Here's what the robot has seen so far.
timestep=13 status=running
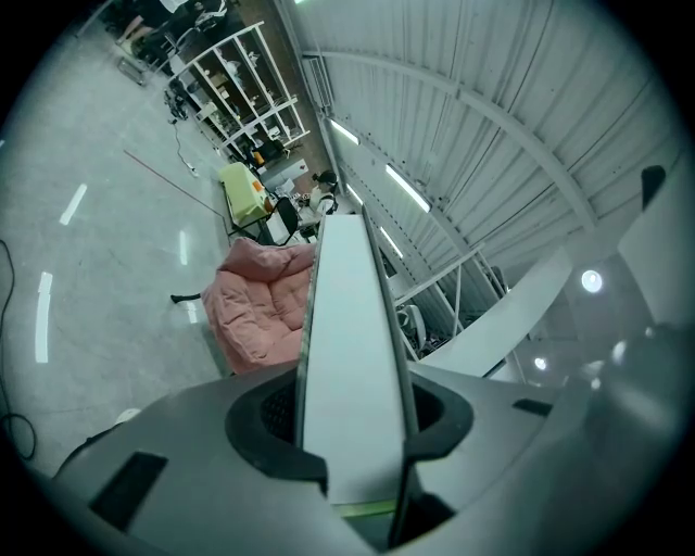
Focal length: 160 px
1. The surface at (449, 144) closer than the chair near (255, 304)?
No.
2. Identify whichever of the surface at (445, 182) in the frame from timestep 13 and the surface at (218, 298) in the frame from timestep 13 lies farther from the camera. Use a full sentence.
Of the surface at (445, 182) in the frame from timestep 13 and the surface at (218, 298) in the frame from timestep 13, the one with the larger depth is the surface at (445, 182) in the frame from timestep 13.
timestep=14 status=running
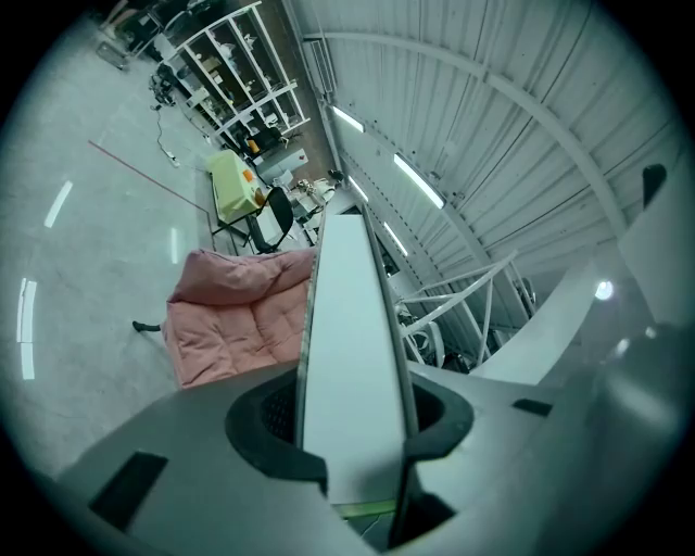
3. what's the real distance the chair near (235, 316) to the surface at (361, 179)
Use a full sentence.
A straight line from the chair near (235, 316) to the surface at (361, 179) would be 5.43 metres long.
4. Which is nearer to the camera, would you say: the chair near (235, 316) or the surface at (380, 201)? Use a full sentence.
Of the surface at (380, 201) and the chair near (235, 316), the one nearer the lens is the chair near (235, 316).
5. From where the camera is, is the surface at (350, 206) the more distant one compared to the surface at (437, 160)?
Yes.
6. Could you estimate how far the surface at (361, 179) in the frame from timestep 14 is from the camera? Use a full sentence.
The distance from the camera to the surface at (361, 179) in the frame from timestep 14 is 4.81 metres.
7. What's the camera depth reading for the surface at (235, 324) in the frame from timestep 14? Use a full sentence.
The photo places the surface at (235, 324) in the frame from timestep 14 at a depth of 0.56 metres.
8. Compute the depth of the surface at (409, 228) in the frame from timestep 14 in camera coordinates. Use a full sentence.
The surface at (409, 228) in the frame from timestep 14 sits 4.46 metres from the camera.
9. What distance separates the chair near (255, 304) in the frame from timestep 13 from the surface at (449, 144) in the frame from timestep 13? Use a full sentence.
The actual distance between the chair near (255, 304) in the frame from timestep 13 and the surface at (449, 144) in the frame from timestep 13 is close to 2.85 metres.
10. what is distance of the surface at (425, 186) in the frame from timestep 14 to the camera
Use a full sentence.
The photo places the surface at (425, 186) in the frame from timestep 14 at a depth of 2.24 metres.
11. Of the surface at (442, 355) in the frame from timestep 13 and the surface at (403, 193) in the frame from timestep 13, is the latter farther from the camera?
Yes.
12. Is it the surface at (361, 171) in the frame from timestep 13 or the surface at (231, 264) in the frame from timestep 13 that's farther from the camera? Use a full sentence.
Of the surface at (361, 171) in the frame from timestep 13 and the surface at (231, 264) in the frame from timestep 13, the one with the larger depth is the surface at (361, 171) in the frame from timestep 13.
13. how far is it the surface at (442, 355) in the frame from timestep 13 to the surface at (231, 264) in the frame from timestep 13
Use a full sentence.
The Euclidean distance from the surface at (442, 355) in the frame from timestep 13 to the surface at (231, 264) in the frame from timestep 13 measures 1.35 metres.
